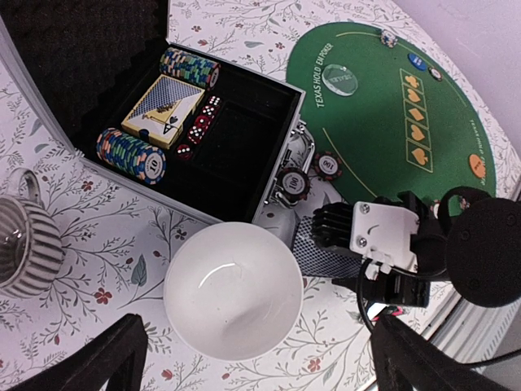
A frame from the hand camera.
For reaching the case at pixel (80, 57), does the white bowl at pixel (234, 278) go up or down in the picture?
up

Which direction, right or left, gets the white bowl at pixel (234, 278) over to the case at pixel (80, 57)?
left

